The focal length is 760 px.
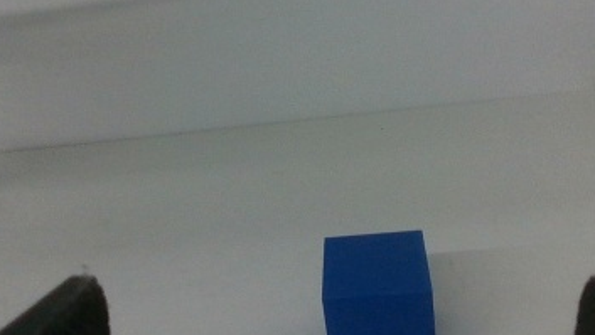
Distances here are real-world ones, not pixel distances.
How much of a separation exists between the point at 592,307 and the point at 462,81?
55.7 cm

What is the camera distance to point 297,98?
66.2cm

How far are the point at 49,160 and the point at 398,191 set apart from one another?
0.305 meters

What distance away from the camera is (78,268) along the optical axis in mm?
494

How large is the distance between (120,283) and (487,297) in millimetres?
217

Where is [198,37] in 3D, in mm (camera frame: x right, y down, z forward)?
(-84, -109, 638)

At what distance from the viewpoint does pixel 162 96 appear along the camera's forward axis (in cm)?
66.5

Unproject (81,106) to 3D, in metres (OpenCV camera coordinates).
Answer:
(-0.190, -0.054, 0.672)

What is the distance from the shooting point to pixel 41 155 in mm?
662

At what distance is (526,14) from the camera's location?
24.45 inches

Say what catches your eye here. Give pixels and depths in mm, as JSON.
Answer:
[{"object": "blue cube", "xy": [380, 305], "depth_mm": 342}]

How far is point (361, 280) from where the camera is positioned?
1.145ft

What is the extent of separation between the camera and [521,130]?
0.591 meters

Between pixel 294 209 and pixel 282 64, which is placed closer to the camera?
pixel 294 209

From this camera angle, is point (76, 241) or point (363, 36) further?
point (363, 36)

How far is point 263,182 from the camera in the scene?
56.7cm

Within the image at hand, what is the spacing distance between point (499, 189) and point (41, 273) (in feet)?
1.003

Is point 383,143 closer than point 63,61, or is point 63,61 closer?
point 383,143
